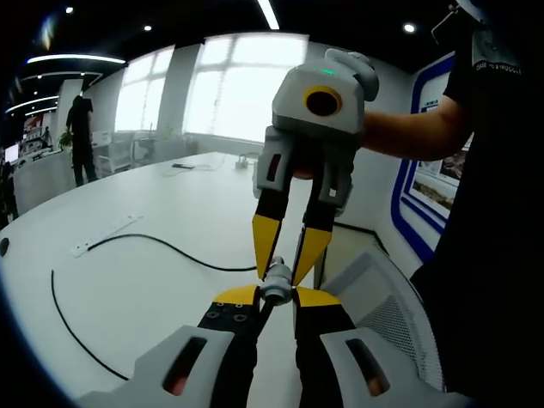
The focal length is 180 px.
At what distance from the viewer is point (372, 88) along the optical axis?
4.51 inches

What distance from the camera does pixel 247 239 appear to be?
54.3 cm

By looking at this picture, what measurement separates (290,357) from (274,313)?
0.101 meters

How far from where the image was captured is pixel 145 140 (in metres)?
2.576

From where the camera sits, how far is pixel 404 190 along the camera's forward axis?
1.745 m

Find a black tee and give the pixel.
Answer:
[496, 213]

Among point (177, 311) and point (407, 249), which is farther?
point (407, 249)

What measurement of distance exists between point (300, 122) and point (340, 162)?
51mm

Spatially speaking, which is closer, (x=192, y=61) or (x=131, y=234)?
(x=131, y=234)

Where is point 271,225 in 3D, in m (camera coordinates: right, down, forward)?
(-0.001, 0.017, 0.142)

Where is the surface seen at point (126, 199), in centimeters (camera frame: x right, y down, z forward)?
(-62.3, -2.0, 59.7)

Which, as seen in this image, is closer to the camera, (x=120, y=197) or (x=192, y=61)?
(x=120, y=197)

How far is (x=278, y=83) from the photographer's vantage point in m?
2.134

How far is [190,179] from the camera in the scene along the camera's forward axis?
39.08 inches

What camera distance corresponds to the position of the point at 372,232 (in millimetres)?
2399

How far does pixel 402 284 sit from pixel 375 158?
2.297m

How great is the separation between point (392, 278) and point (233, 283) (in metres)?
0.319

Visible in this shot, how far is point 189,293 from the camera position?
310 mm
